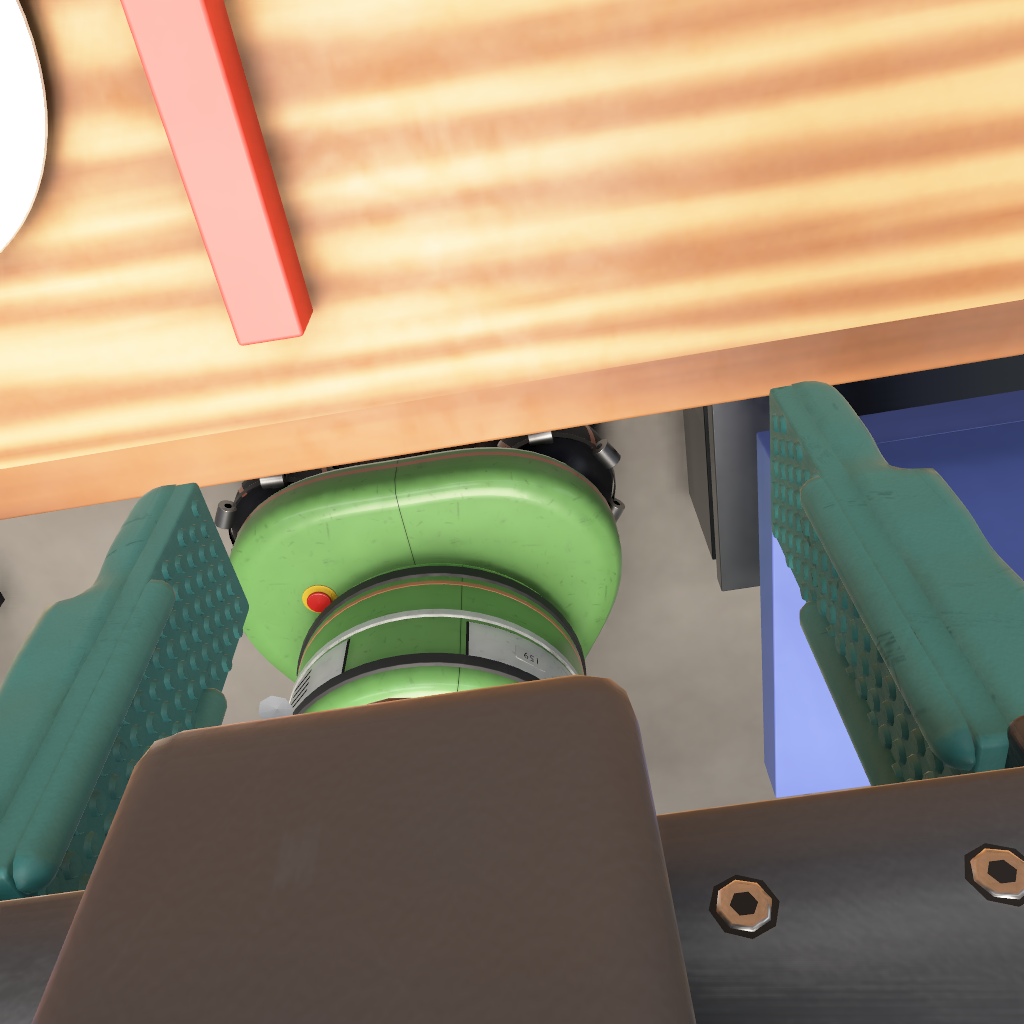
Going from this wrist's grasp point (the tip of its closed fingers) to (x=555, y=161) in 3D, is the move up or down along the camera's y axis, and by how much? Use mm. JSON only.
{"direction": "up", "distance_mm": 139}

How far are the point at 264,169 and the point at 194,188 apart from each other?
2.8cm

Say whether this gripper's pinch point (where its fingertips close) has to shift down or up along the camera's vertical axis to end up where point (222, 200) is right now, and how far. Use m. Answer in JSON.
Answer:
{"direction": "up", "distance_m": 0.116}

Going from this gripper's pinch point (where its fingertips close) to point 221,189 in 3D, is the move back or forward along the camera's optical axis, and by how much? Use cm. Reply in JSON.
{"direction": "forward", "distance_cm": 18.5}

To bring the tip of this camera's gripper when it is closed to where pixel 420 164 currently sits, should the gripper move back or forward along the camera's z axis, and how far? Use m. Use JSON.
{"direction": "forward", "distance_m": 0.208}

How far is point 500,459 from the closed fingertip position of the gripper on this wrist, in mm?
1017

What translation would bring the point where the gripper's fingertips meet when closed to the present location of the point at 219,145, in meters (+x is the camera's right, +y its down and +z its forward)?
(-0.103, -0.132, 0.176)

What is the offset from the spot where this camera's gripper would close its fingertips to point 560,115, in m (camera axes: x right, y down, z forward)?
(0.022, -0.153, 0.200)

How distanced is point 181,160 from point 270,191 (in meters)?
0.03

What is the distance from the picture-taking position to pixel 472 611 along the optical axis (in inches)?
43.81

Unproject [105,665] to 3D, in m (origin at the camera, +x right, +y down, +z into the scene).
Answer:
(-0.052, 0.020, 0.117)

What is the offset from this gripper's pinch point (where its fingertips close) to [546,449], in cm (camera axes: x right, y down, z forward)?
(5.1, -8.4, 109.3)

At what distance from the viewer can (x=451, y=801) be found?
1.94 inches

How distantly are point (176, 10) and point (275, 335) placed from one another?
0.12 meters

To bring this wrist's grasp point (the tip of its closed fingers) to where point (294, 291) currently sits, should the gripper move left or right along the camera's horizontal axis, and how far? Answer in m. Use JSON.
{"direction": "left", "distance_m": 0.084}

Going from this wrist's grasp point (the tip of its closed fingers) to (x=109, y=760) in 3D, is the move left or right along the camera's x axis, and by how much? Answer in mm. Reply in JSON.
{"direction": "left", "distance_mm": 46}

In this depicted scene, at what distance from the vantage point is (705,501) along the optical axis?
1296mm

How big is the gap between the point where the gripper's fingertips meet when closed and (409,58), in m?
0.26

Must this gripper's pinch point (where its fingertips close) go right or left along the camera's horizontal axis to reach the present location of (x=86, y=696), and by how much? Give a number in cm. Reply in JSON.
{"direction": "left", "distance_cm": 4.8}

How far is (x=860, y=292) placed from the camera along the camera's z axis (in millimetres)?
401
